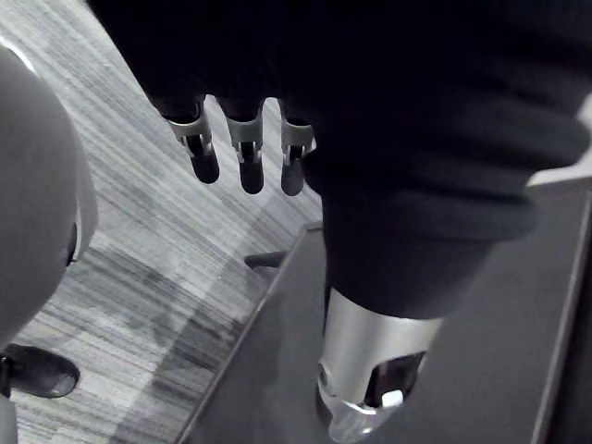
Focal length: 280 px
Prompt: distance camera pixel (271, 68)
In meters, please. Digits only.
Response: 0.060

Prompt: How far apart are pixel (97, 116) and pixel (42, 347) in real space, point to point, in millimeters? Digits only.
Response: 420

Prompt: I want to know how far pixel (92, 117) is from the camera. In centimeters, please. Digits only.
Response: 51.9

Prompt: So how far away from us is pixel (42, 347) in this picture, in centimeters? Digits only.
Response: 47.2

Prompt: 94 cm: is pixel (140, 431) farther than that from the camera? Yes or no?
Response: no

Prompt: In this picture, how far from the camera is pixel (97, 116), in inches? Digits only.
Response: 20.6

